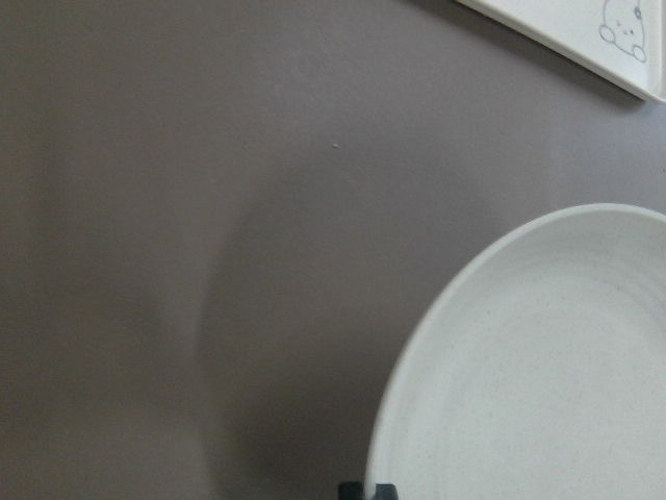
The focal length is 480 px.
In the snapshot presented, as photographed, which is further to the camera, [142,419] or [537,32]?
[537,32]

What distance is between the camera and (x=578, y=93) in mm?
329

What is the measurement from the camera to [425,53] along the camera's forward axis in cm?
26.4

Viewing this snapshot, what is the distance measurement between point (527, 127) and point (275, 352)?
8.28 inches

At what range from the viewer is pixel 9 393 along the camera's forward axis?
0.162 m

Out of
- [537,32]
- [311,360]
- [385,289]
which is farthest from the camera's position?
[537,32]

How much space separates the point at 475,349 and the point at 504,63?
0.629 feet

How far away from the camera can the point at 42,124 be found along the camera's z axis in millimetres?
174

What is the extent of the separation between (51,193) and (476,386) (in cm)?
17.4

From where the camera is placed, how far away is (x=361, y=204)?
237 millimetres

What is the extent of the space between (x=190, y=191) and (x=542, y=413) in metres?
0.170

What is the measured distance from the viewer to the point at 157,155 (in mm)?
193

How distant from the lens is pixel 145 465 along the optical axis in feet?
0.593

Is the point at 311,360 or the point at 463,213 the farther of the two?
the point at 463,213

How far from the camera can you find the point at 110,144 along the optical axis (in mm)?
185

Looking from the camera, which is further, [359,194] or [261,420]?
[359,194]

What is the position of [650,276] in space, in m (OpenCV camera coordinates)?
(0.135, 0.010, 0.206)

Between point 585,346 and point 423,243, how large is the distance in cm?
8.9

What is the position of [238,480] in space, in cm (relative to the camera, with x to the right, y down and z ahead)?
(-3.9, 9.3, 19.8)

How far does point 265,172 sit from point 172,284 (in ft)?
0.207

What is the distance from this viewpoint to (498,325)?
19.3 cm

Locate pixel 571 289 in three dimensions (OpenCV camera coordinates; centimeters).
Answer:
(9.9, 1.5, 20.2)

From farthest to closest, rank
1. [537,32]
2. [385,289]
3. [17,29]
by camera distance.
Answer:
[537,32], [385,289], [17,29]
